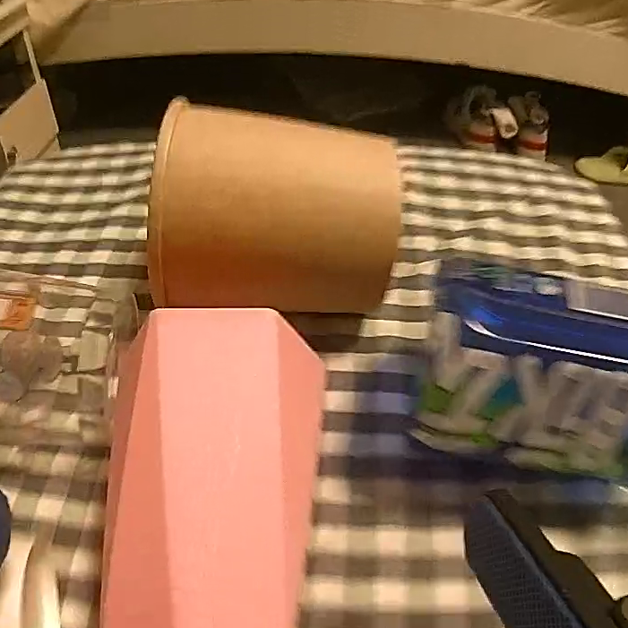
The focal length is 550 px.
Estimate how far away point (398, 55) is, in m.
1.050
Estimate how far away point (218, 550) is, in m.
0.122
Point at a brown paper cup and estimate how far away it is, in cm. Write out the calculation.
Position in the image: (267, 211)
Opposite edges: (150, 201), (400, 210)
Span in pixels = √((400 - 150)² + (210 - 201)²) = 250 px
Real span ≈ 8.6 cm
Depth = focal length × real span / span in pixels = 550 × 8.6 / 250 = 18.9 cm
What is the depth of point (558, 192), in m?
0.284
